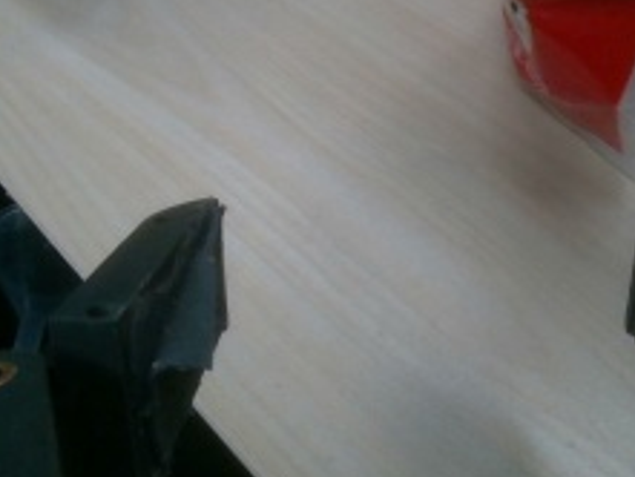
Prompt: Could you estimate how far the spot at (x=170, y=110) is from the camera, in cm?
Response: It's about 20.2 cm away.

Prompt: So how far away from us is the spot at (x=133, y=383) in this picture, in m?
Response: About 0.070 m from the camera.

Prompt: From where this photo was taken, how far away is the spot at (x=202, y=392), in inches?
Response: It's about 6.1 in away.

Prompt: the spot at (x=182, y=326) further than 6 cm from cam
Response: yes

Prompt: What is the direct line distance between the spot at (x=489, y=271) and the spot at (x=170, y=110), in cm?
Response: Straight line: 11.2 cm.

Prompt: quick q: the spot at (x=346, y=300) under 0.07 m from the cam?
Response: no

